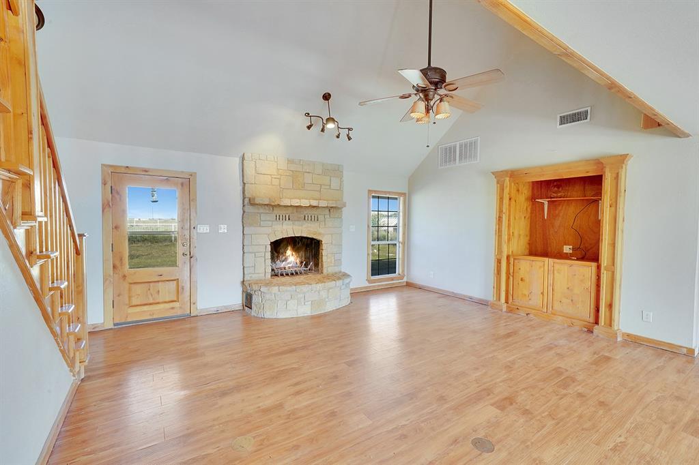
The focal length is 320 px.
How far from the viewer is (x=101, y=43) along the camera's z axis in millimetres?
3064

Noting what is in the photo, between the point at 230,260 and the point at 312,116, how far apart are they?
250 centimetres

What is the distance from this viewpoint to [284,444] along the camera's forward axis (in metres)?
2.03

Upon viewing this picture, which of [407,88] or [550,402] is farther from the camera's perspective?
[407,88]

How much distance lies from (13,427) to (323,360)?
87.8 inches

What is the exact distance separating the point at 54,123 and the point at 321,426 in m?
4.36

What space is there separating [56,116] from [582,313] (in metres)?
6.86

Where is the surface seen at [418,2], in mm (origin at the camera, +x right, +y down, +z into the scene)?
(724, -2406, 3359)

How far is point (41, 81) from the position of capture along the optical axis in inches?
128

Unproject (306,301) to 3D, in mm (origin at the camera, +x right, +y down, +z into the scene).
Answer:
(-642, 1042, 4840)

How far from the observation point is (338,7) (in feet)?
10.7

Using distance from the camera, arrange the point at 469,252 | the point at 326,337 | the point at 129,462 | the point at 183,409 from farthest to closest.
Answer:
the point at 469,252
the point at 326,337
the point at 183,409
the point at 129,462

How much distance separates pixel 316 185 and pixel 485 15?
3358mm

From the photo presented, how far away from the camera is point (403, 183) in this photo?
6863mm

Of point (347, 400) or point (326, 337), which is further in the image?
point (326, 337)

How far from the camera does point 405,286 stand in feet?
22.5

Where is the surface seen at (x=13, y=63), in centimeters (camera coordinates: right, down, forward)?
(-148, -74, 141)

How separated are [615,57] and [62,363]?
4.15m

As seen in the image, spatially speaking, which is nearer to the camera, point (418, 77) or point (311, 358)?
point (418, 77)

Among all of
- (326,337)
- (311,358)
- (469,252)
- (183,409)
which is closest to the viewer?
(183,409)

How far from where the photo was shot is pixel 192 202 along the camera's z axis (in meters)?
4.64

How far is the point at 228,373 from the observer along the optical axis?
296cm

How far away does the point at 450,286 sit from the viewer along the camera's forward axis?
19.7 ft
